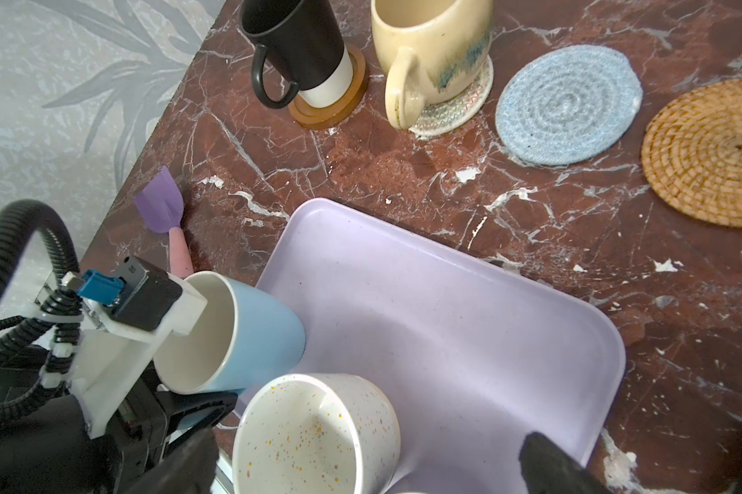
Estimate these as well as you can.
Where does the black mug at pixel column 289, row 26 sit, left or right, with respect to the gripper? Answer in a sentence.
I'm going with left.

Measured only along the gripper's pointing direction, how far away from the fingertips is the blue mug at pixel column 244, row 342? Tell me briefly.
Estimated 11.7 cm.

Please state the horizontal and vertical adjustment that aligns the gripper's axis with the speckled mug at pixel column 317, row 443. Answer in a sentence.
You'd move 3.8 cm left and 15.2 cm down.

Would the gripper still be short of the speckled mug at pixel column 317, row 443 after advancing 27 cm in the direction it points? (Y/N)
N.

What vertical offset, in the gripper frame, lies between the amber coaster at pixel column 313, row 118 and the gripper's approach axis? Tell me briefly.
Should be 7.5 cm up.

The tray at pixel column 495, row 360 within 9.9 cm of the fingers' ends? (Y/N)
N.

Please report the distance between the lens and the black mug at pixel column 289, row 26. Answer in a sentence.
I'd say 27.8 cm.

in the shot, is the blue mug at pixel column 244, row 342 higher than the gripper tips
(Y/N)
Y.

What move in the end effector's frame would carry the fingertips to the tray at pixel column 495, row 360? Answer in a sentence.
The TCP reaches the tray at pixel column 495, row 360 after a tool-frame translation of 10.2 cm right, 7.5 cm down and 11.8 cm forward.

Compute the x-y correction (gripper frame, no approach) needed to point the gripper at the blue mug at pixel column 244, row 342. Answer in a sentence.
Move the gripper 8.5 cm left and 5.7 cm down.

